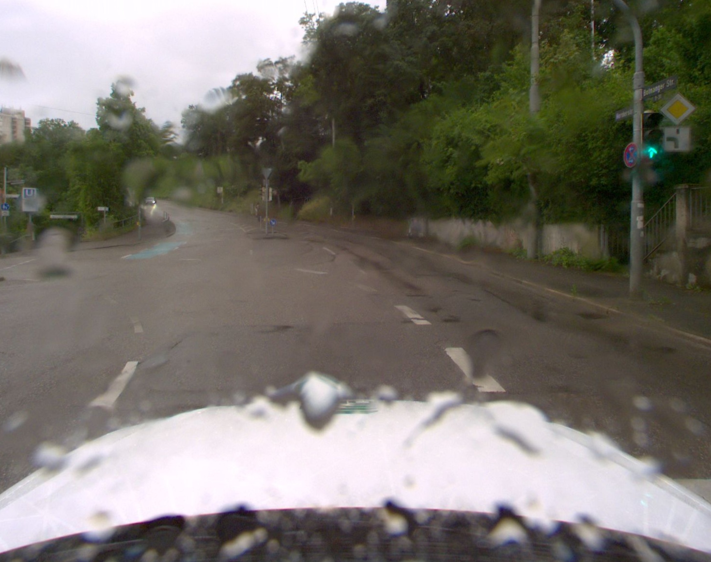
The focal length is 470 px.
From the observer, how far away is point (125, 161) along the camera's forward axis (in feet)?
113

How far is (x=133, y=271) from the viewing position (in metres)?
14.4

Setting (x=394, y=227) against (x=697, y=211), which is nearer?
(x=697, y=211)

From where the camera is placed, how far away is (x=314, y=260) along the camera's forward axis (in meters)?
16.1

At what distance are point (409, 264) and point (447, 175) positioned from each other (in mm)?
6614

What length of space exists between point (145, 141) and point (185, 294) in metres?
32.3

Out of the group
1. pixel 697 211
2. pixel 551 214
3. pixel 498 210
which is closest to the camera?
pixel 697 211

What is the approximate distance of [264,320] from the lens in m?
7.30

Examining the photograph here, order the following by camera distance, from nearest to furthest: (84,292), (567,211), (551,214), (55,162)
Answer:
(84,292)
(567,211)
(551,214)
(55,162)

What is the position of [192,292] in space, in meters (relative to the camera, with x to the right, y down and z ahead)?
(-3.60, 0.23, 10.22)

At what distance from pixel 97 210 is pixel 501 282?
29269mm

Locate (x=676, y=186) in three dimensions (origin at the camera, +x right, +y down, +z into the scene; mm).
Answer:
(6508, -1935, 9766)

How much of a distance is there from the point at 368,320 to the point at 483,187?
1381 cm

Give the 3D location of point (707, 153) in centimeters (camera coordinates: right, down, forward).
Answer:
(791, -287, 1075)

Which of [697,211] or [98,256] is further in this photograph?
[98,256]

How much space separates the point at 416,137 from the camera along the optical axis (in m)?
24.5

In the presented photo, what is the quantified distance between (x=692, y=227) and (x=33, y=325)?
40.0 feet

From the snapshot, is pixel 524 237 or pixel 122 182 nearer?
pixel 524 237

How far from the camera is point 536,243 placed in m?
15.4

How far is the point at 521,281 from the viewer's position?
37.6ft

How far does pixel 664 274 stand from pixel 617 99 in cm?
415

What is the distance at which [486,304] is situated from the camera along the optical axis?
8.81m

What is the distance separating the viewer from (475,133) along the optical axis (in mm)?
18149
